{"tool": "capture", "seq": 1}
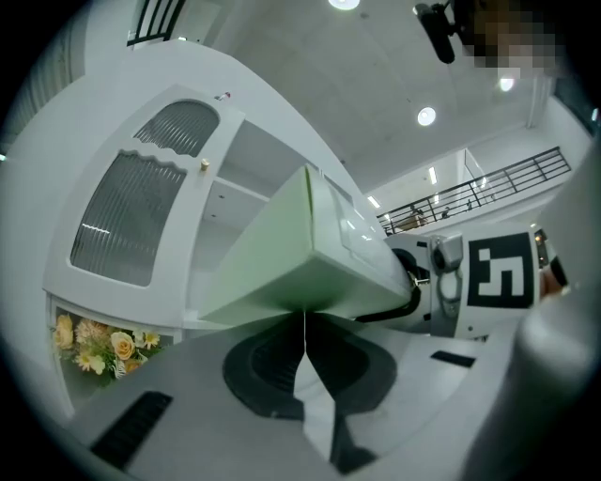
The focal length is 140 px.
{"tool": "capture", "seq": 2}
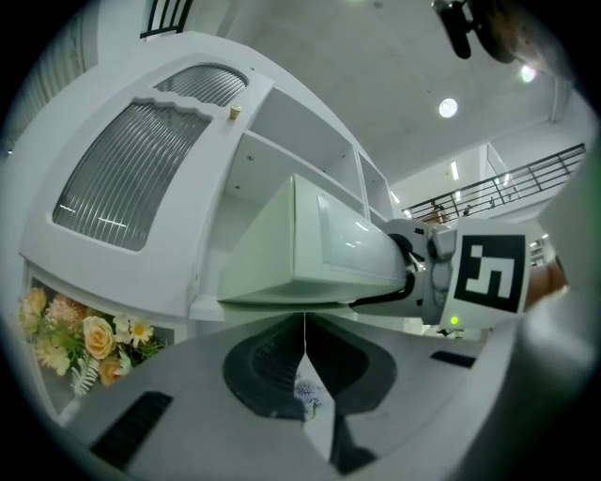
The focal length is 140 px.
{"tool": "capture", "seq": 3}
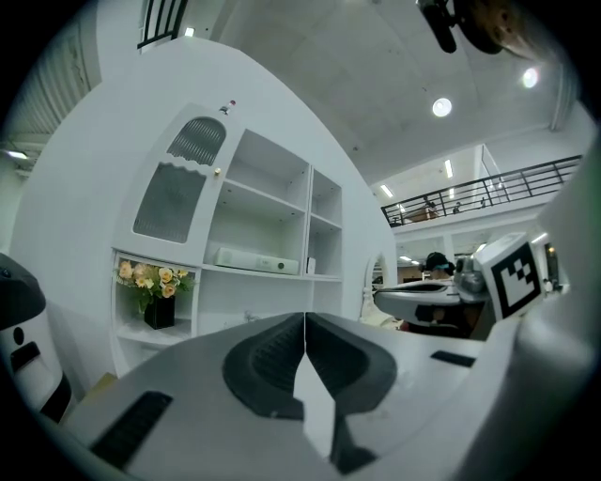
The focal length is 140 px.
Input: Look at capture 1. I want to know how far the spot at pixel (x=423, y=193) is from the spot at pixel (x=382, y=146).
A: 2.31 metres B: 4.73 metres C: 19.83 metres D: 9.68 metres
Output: A: 2.31 metres
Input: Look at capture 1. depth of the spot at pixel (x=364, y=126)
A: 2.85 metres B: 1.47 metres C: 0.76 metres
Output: A: 2.85 metres
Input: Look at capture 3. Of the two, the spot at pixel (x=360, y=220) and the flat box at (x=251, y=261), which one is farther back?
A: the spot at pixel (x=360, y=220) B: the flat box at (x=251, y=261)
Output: A: the spot at pixel (x=360, y=220)
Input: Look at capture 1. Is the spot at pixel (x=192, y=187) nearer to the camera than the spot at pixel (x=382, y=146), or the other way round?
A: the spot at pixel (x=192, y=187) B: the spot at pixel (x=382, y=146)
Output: A: the spot at pixel (x=192, y=187)
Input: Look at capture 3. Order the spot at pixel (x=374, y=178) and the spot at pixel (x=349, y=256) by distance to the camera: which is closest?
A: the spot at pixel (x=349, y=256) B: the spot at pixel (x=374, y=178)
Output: A: the spot at pixel (x=349, y=256)
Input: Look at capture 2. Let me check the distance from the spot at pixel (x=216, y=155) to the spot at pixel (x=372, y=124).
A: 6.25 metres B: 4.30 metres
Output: B: 4.30 metres
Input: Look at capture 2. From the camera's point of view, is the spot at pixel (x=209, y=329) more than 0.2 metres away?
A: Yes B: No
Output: A: Yes
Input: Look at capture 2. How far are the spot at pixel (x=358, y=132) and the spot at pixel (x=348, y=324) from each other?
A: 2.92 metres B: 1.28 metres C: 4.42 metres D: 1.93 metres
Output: C: 4.42 metres
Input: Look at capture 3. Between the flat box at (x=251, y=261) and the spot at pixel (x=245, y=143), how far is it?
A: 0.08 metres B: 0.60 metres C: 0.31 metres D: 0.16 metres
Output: B: 0.60 metres
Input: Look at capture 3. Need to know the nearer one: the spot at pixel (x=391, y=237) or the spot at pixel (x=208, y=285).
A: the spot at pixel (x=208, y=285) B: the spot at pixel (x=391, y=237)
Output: A: the spot at pixel (x=208, y=285)
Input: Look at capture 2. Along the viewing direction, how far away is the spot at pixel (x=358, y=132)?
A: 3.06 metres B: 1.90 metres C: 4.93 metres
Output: A: 3.06 metres
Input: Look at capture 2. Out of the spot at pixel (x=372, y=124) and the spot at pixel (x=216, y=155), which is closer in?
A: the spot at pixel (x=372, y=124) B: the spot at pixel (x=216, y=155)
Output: B: the spot at pixel (x=216, y=155)
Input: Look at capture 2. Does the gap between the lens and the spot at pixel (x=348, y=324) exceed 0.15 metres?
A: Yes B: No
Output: B: No
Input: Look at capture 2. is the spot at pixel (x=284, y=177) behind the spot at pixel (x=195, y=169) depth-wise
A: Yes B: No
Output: A: Yes
